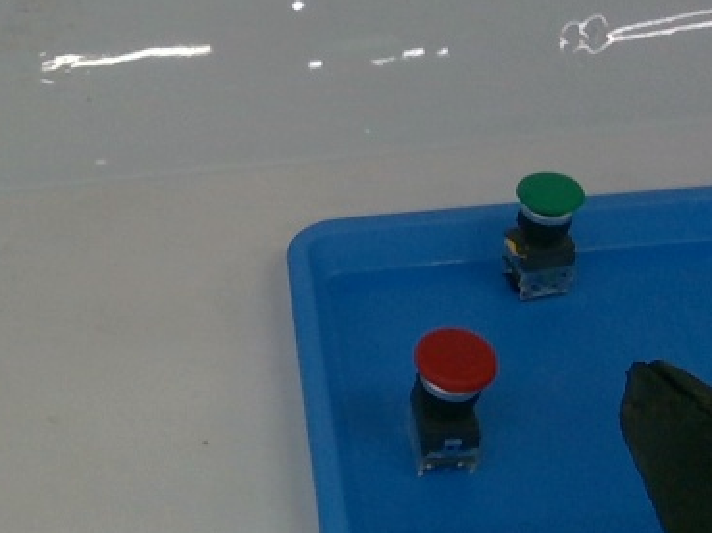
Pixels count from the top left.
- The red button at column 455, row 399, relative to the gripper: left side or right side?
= right
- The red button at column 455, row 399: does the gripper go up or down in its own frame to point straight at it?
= down
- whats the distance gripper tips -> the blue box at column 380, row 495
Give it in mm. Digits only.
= 318
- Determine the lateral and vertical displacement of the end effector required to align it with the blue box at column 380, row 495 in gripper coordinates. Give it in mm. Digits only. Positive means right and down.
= 62, 248
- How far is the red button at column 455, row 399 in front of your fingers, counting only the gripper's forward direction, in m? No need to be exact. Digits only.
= 0.19
